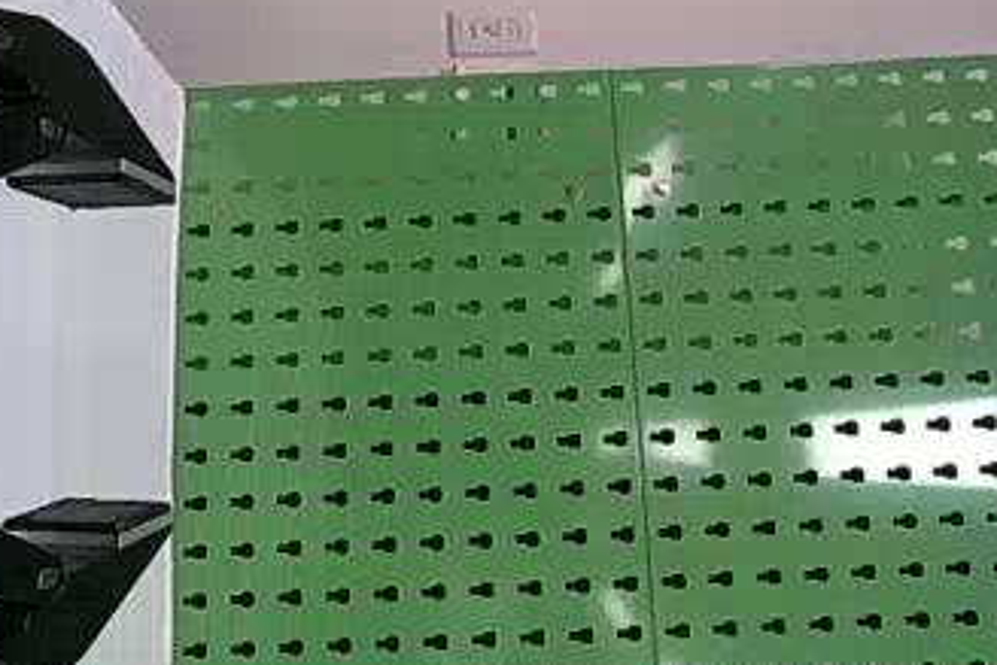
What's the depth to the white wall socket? 0.930 m
